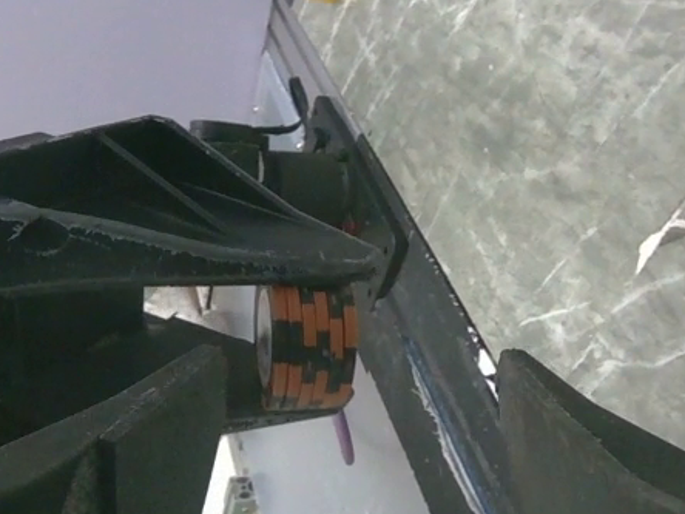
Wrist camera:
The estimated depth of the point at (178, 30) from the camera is 70.6 cm.
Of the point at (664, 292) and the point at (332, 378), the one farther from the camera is the point at (664, 292).
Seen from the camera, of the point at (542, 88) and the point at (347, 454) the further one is the point at (347, 454).
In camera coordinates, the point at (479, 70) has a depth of 37.3 cm.
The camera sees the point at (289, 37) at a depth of 68.3 cm.
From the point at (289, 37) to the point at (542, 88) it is 41.5 cm.
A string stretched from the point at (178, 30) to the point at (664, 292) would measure 59.3 cm.
